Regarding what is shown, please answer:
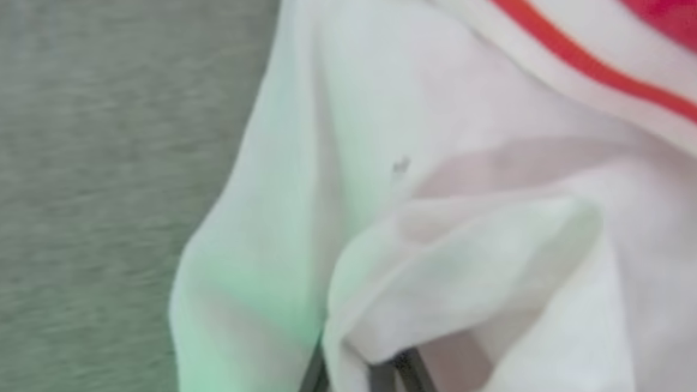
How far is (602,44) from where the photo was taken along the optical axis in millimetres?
110

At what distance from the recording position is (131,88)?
10.6 cm

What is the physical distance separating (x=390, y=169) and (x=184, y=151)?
36 mm

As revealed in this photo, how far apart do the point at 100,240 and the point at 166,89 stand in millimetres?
28

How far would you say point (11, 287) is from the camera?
0.102 m

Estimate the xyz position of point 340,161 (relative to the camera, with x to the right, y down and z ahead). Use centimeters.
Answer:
(-0.1, -0.6, 10.5)

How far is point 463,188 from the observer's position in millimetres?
104

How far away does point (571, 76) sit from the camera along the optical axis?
0.108 meters

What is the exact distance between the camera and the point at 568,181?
104 mm

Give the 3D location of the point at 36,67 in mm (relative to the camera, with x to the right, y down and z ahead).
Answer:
(-53, -21, 105)

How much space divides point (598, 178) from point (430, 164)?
0.098 feet

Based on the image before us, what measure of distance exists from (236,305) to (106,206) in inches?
1.11

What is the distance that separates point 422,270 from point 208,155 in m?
0.043

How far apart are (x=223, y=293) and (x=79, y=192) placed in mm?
30

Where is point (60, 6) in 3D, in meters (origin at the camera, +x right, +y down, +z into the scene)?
(-0.048, -0.032, 0.107)

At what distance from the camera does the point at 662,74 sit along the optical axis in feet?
0.360

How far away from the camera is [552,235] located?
97mm

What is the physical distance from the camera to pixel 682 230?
0.349ft
